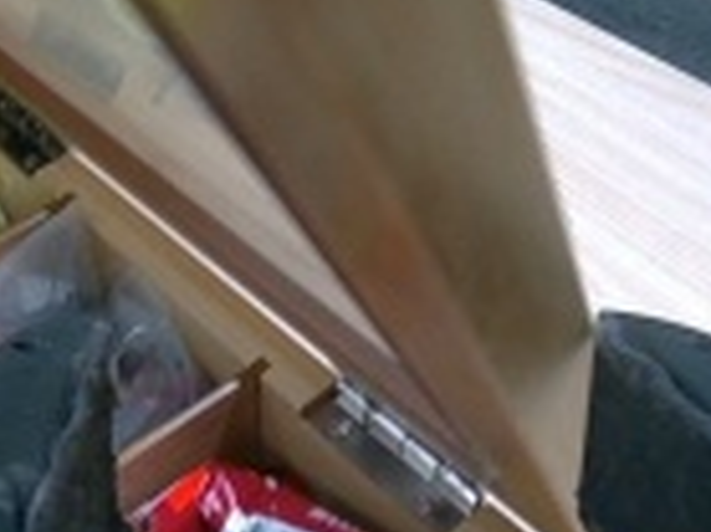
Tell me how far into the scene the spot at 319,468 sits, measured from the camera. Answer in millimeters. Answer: 221mm
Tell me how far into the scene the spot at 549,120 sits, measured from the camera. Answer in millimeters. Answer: 413mm
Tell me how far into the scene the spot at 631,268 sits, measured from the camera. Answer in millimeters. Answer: 363mm
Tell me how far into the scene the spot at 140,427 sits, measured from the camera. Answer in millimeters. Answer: 225mm
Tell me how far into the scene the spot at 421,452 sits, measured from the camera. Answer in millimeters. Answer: 216mm
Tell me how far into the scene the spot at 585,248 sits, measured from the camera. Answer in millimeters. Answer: 369mm
